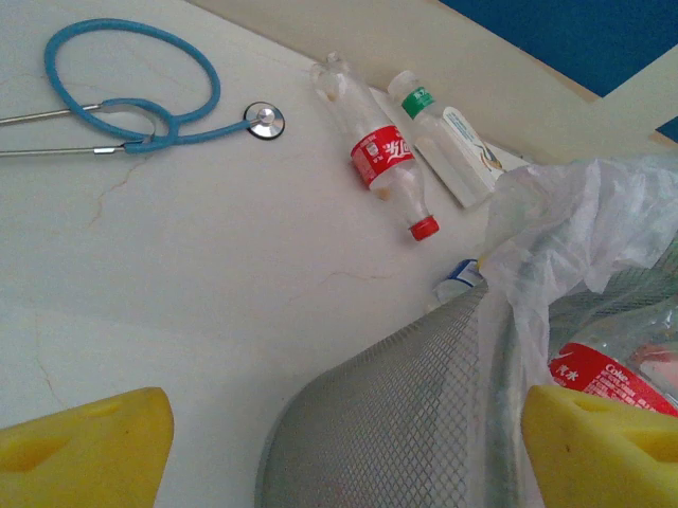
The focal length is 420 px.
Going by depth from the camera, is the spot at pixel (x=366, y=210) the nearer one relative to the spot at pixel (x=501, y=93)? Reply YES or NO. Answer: YES.
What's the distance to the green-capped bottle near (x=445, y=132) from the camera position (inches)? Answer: 20.6 inches.
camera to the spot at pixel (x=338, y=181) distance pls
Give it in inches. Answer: 19.0 inches.
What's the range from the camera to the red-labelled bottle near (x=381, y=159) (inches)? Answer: 18.1 inches.
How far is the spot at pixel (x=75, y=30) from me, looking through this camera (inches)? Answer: 15.8 inches.
